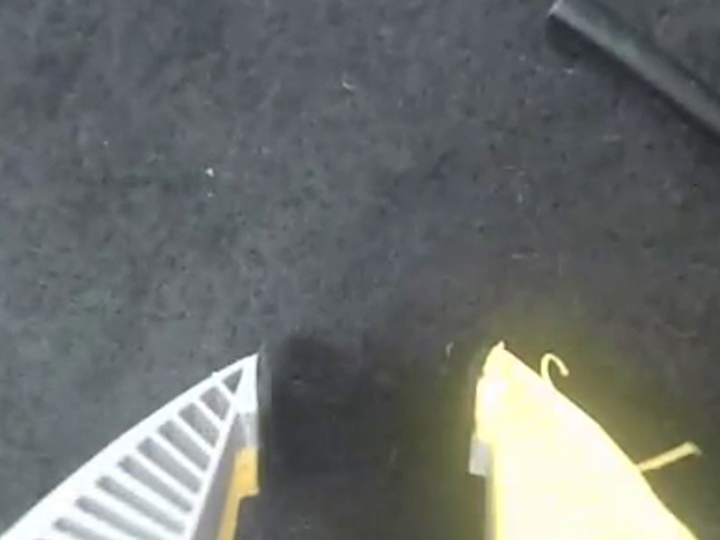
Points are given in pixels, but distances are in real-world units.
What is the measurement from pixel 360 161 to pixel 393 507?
0.052 m

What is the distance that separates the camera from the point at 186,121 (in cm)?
12.1

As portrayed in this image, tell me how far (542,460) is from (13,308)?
80 millimetres

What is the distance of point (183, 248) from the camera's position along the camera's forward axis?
4.86 inches

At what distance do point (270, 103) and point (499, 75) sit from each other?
0.106 feet

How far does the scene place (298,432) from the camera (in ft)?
0.413

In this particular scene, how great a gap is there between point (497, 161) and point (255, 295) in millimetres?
40

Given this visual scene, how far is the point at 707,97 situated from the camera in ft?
0.379

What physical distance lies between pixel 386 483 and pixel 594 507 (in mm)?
45

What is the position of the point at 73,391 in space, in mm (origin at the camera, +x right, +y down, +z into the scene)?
(-43, 18, 127)

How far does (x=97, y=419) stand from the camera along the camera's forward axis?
0.127 meters

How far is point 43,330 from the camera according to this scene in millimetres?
126

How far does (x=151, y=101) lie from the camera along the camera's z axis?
121 millimetres

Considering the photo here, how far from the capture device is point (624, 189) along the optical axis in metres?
0.119

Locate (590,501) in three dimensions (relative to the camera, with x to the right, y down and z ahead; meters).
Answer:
(0.024, 0.024, 0.088)

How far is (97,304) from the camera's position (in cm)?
12.5

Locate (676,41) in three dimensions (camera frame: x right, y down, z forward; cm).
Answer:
(4.3, -3.1, 11.5)
